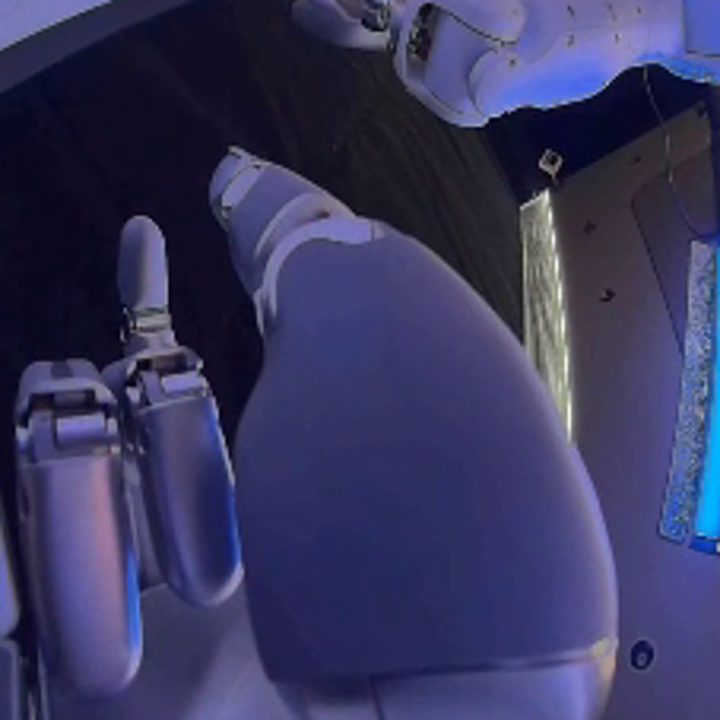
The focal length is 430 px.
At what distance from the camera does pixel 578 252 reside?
2391mm

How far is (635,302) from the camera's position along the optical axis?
1.920 m

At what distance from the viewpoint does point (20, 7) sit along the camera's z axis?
15.5cm

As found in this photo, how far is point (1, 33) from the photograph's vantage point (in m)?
0.155

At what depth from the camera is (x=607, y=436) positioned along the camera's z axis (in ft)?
5.415

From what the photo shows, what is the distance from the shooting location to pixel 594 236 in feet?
7.807

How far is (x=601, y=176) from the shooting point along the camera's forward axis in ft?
8.658

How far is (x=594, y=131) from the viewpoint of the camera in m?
2.651

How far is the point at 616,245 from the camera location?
2213 mm
